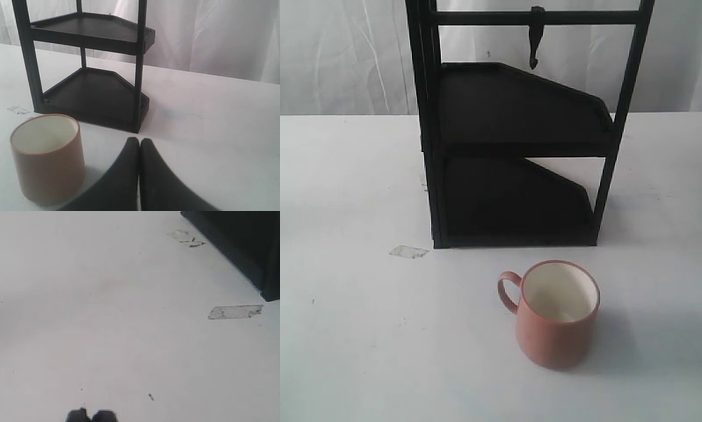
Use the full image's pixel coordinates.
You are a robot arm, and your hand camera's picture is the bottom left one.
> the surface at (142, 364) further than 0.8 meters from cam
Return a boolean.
false
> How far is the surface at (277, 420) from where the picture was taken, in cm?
33.8 centimeters
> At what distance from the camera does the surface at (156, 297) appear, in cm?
49.5 centimeters
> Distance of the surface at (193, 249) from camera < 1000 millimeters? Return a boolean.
true
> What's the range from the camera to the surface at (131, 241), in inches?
24.4 inches
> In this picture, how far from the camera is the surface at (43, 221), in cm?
68.5 centimeters
